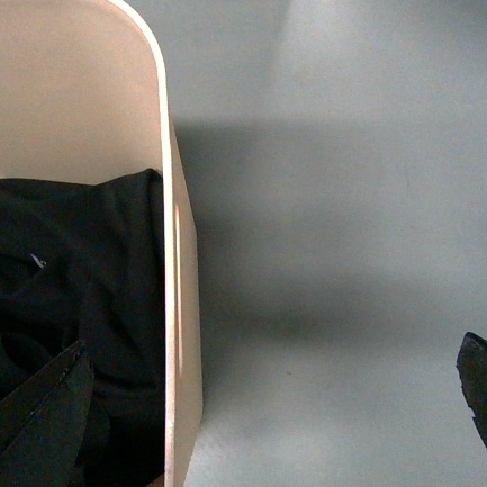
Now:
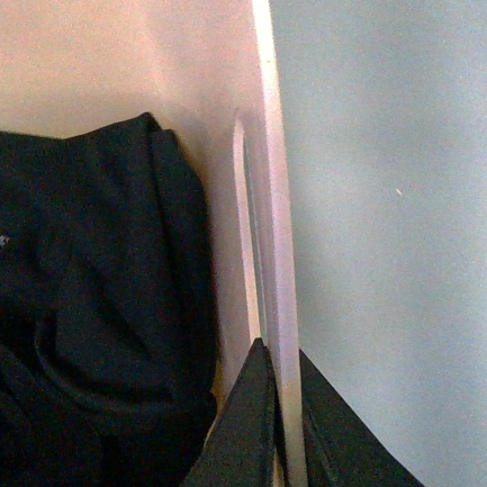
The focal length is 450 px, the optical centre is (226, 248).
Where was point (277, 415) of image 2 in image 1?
on the gripper
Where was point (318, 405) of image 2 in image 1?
on the gripper
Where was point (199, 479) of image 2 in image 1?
on the gripper
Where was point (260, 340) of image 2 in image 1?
on the gripper
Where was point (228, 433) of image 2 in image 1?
on the gripper
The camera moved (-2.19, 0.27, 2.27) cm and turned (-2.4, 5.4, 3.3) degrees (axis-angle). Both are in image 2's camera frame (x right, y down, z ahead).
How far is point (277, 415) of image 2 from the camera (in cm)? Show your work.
Same point in image 1: it moves with the camera, so can't triangulate
Estimated depth ~ 8.3 cm
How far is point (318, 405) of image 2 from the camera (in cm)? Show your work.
Same point in image 1: it moves with the camera, so can't triangulate
Estimated depth ~ 7.5 cm
